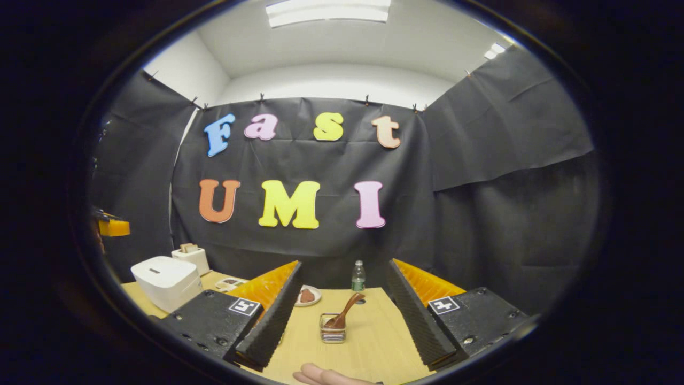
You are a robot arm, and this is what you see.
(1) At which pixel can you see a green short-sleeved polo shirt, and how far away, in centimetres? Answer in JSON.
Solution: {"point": null, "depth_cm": null}
